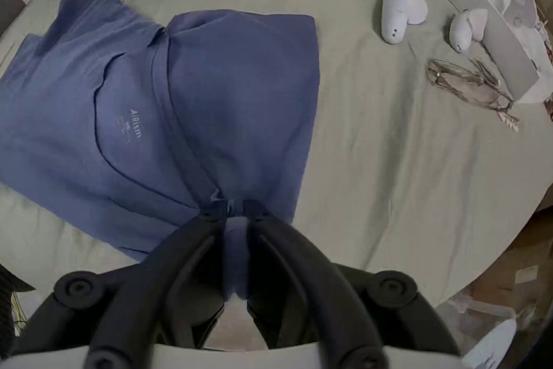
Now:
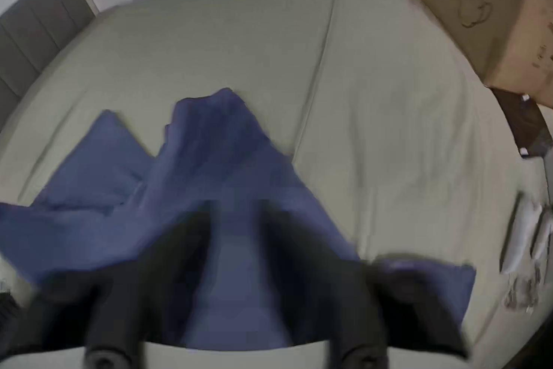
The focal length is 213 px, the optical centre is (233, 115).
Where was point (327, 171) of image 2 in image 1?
out of view
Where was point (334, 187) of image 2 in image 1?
[145, 1]
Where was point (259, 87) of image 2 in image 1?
out of view
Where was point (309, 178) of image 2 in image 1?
[130, 4]
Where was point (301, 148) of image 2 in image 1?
out of view
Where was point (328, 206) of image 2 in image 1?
[138, 10]
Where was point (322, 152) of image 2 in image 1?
out of view
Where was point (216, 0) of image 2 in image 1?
out of view
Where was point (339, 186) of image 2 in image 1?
out of view
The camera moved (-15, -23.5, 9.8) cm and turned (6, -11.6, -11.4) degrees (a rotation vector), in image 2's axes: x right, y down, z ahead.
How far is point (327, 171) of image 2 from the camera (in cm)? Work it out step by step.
Same point in image 1: out of view, so can't triangulate
Estimated depth ≈ 22.1 cm
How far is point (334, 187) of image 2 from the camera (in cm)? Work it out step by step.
Same point in image 1: (145, 1)
Lens distortion: too large to triangulate
Estimated depth ≈ 20.8 cm
